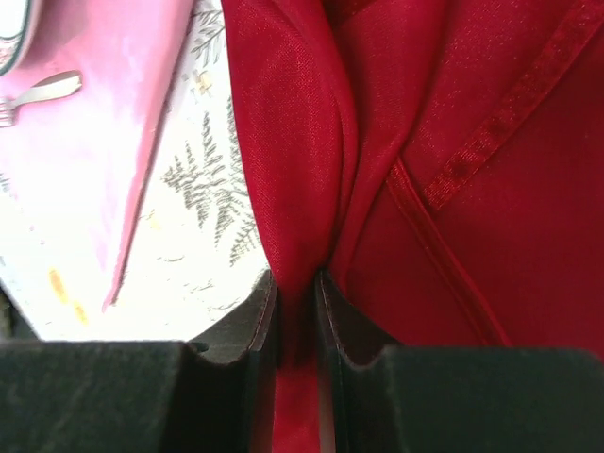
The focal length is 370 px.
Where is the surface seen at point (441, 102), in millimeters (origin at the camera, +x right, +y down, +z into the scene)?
(39, -36, 104)

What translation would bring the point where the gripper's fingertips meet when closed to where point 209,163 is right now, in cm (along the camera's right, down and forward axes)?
(-4.3, -5.1, 2.8)

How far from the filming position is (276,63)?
0.383ft

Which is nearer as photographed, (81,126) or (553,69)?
(553,69)

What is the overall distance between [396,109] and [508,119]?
29 millimetres

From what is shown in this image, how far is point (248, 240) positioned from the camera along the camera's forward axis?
0.574 feet

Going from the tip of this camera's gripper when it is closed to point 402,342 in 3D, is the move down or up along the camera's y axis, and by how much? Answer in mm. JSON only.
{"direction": "down", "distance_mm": 20}

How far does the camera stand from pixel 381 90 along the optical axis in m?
0.108

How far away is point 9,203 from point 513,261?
430 mm

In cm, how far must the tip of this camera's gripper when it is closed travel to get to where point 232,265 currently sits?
5.0

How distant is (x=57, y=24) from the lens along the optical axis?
0.217 meters

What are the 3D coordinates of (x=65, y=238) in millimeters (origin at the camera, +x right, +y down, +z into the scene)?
(-187, 6, 290)

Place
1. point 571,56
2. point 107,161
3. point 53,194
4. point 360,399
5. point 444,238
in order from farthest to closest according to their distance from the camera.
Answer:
point 53,194
point 107,161
point 444,238
point 571,56
point 360,399

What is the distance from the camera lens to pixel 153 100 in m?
0.175

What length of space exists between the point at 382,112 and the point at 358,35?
23 mm

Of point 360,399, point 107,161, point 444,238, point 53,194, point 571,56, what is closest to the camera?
point 360,399

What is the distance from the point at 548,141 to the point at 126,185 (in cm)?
20.0

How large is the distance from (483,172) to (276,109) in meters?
0.065

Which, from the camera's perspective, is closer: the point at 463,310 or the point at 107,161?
the point at 463,310

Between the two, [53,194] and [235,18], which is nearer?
[235,18]

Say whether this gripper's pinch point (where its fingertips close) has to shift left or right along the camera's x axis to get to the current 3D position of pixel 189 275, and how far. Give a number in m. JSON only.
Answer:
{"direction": "left", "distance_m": 0.063}

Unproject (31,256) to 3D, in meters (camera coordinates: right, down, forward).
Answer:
(-0.266, 0.025, 0.360)

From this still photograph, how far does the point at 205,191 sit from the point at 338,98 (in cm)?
9.6

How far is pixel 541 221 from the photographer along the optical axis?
0.320ft

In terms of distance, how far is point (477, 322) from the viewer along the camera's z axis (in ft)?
0.374

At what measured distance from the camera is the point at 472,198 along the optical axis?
0.344 feet

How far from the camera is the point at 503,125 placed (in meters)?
0.097
